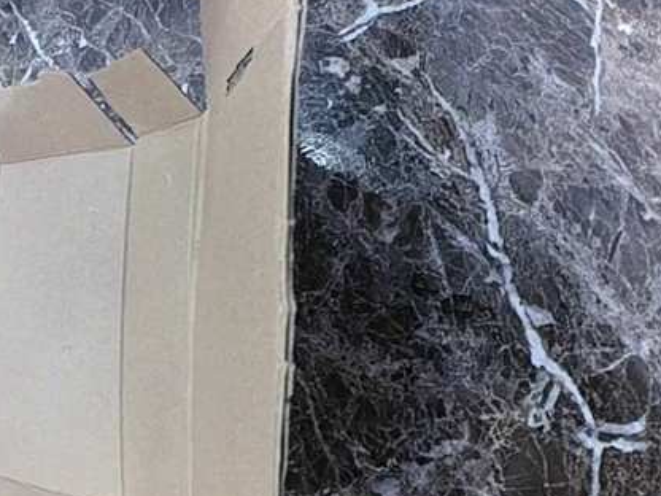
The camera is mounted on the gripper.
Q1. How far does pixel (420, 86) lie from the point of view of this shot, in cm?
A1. 26cm or so.

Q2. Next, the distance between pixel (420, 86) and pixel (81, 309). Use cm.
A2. Around 20cm.

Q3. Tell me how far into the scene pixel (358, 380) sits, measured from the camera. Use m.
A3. 0.22m from the camera.

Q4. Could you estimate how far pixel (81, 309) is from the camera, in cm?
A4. Looks like 24cm.

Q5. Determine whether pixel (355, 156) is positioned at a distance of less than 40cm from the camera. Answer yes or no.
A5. yes

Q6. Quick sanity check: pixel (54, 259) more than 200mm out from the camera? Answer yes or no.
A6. yes

